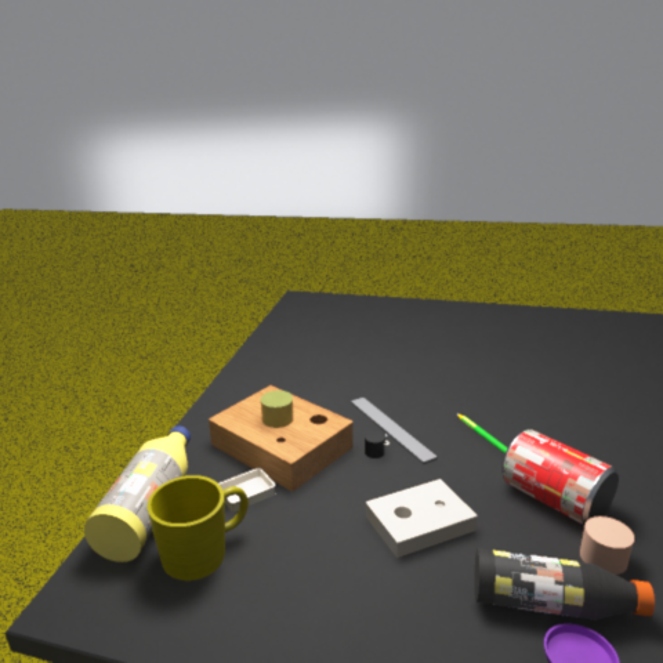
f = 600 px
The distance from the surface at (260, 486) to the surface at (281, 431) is 8.1 centimetres.
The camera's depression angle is 24 deg.
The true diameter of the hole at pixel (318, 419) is 2.6 centimetres.
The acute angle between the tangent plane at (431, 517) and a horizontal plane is 0 deg.
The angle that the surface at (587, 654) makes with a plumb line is 90 deg.
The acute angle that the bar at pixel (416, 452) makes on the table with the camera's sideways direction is 60 deg.
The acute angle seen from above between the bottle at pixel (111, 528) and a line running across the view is 81 deg.
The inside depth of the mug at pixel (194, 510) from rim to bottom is 7.7 centimetres.
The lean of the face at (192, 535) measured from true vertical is 3 deg.
